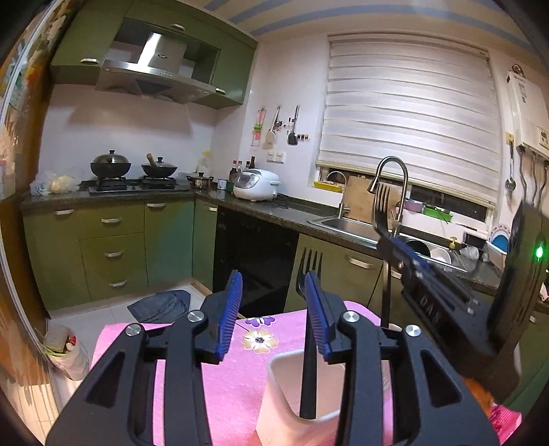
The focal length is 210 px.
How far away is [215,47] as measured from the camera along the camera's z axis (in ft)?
4.218

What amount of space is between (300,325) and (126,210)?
1.206m

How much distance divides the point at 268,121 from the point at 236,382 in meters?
1.850

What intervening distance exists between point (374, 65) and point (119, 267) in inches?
91.72

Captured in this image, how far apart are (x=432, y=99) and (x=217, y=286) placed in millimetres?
2036

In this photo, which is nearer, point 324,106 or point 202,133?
point 324,106

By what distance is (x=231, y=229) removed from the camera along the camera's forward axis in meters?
1.261

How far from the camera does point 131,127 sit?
4.398 feet

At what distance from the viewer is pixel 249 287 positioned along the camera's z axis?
121.6 cm

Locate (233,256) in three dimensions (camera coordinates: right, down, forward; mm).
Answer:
(-237, 189, 1273)

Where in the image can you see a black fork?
(307,329)

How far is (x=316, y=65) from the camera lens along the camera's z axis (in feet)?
4.488

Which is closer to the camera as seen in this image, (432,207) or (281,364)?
(281,364)

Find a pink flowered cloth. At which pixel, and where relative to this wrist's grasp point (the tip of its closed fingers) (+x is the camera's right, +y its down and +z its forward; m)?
(220, 381), offset (-0.075, 0.188, 0.105)

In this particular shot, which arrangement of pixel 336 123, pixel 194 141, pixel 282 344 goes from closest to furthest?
1. pixel 282 344
2. pixel 336 123
3. pixel 194 141

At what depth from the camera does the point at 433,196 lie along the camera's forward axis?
1.071m

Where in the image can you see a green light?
[539, 253]

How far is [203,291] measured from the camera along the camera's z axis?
5.111 feet

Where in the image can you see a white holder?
[292, 408]

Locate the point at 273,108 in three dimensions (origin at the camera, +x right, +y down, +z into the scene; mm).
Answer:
(12, -1018, 1652)

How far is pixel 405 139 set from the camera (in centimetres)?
112.6
